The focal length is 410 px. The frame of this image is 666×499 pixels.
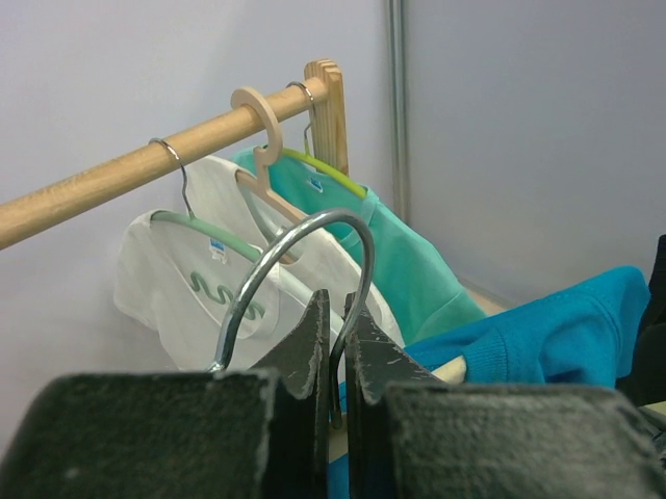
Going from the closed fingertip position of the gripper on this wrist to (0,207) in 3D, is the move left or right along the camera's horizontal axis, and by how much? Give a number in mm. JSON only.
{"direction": "left", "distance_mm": 240}

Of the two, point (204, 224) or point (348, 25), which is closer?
point (204, 224)

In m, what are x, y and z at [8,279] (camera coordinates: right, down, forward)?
(-0.454, 0.040, 0.553)

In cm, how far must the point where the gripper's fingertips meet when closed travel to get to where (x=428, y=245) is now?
27.5

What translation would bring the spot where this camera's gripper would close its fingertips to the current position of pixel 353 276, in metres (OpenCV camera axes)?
(0.014, 0.006, 0.249)

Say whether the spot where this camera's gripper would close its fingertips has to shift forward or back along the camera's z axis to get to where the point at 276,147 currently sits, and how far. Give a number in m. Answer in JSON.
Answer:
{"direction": "forward", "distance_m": 0.246}

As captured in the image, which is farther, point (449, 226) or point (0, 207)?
point (449, 226)

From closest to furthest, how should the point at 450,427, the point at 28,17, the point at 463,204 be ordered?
the point at 450,427 → the point at 28,17 → the point at 463,204

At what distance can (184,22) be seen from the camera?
570 mm

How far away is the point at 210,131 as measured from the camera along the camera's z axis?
1.208ft

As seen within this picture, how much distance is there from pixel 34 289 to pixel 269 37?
524 mm

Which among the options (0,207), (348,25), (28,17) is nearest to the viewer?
(0,207)

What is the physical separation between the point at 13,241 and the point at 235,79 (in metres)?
0.459

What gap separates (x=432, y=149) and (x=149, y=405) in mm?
926

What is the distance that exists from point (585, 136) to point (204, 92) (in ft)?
2.001

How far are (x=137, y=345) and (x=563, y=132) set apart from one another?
0.825 metres

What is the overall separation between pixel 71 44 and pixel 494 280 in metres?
0.880

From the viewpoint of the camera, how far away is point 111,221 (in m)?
0.616

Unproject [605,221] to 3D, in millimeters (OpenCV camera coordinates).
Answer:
(455, -48, 686)

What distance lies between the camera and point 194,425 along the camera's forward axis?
0.104 ft

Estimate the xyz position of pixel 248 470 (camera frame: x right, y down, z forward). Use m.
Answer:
(-0.007, 0.017, 0.030)

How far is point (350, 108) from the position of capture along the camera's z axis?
0.835 metres

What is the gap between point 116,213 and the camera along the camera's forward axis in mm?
615

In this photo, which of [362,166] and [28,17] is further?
[362,166]

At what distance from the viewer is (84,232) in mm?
596

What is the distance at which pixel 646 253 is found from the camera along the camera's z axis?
658mm

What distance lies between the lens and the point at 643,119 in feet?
1.900
